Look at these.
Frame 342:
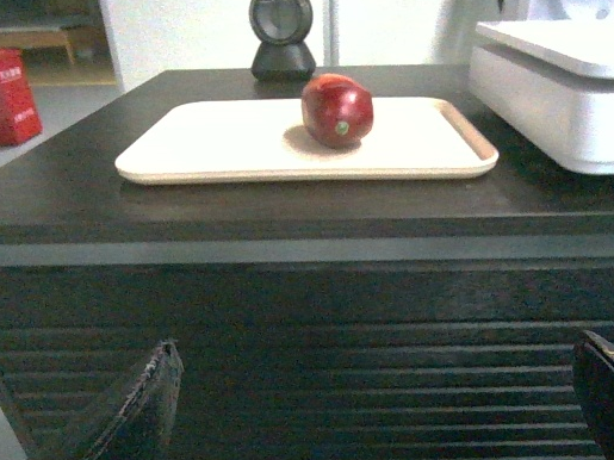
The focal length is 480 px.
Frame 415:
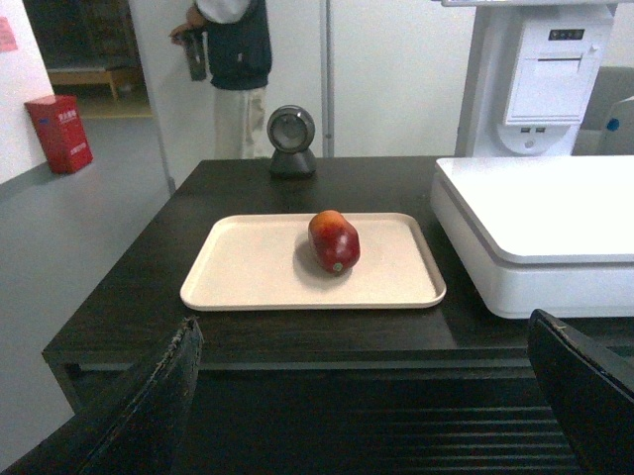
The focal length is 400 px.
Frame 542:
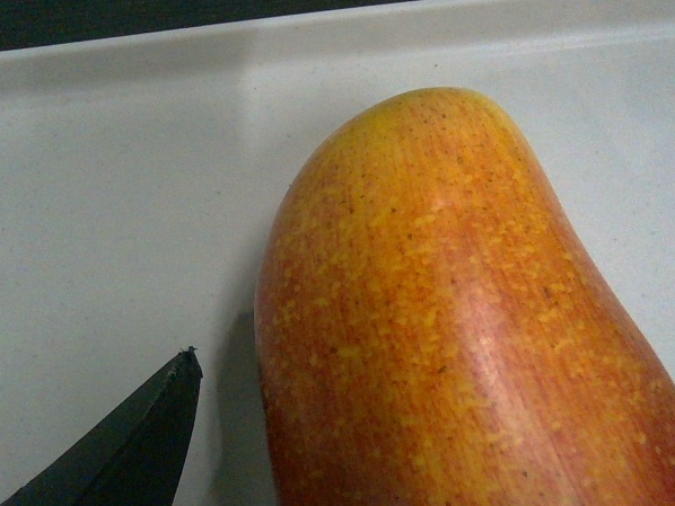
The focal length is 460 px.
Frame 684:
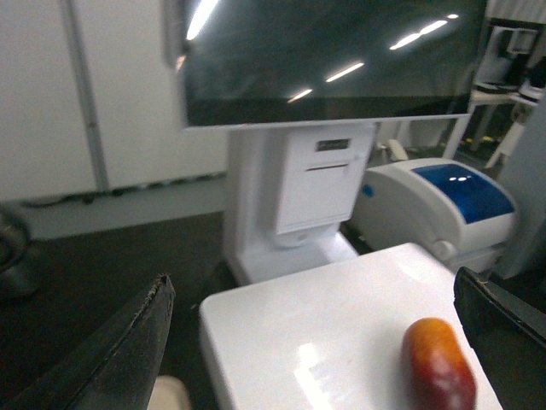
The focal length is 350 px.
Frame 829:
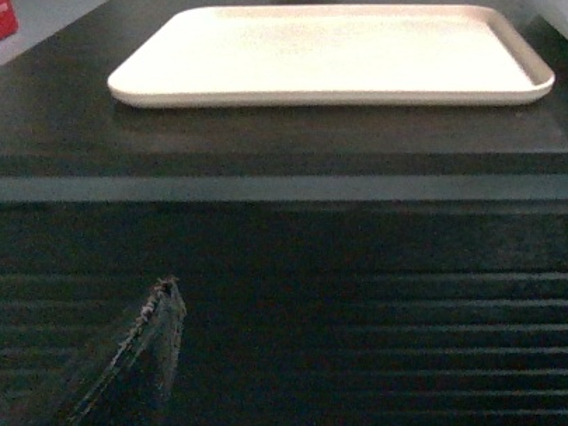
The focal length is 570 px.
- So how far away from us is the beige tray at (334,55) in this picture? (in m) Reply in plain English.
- 0.454 meters.
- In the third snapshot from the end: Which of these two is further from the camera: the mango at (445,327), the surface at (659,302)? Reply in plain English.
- Looks like the surface at (659,302).
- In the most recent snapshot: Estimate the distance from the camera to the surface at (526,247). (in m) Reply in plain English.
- I'd estimate 0.335 meters.
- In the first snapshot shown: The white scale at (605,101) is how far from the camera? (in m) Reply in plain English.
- 0.300 meters from the camera.
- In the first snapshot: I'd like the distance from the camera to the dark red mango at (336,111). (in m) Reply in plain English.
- Roughly 0.403 meters.
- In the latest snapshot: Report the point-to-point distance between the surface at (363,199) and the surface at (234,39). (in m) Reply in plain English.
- Around 0.238 meters, point to point.
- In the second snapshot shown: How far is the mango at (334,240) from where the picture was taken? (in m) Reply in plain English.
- It's about 0.474 meters away.
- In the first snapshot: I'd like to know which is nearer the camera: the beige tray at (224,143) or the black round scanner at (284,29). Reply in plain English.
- It's the beige tray.
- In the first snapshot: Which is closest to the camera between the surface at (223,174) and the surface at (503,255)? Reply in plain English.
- The surface at (503,255) is closer to the camera.
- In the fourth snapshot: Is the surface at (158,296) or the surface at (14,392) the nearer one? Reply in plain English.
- The surface at (158,296) is closer to the camera.
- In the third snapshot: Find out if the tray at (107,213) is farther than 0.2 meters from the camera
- No.
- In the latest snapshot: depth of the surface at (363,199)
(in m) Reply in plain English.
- 0.340 meters.
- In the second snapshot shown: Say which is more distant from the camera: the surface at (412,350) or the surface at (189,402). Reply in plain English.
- The surface at (412,350) is farther.
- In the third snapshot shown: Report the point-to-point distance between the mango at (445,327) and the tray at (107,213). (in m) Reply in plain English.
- I get 0.102 meters.
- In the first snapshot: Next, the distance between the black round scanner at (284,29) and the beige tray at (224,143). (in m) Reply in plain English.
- Straight line: 0.347 meters.
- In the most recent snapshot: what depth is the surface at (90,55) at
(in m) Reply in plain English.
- Depth: 0.495 meters.
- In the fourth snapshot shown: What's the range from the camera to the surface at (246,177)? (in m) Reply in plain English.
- The depth is 0.444 meters.
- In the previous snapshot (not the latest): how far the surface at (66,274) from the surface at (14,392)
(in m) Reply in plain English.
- It's about 0.175 meters.
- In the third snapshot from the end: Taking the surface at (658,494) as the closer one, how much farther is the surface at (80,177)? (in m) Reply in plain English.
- Just about 0.073 meters.
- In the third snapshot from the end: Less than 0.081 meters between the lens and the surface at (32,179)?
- No.
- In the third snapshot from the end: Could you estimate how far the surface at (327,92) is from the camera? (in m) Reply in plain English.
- 0.127 meters, roughly.
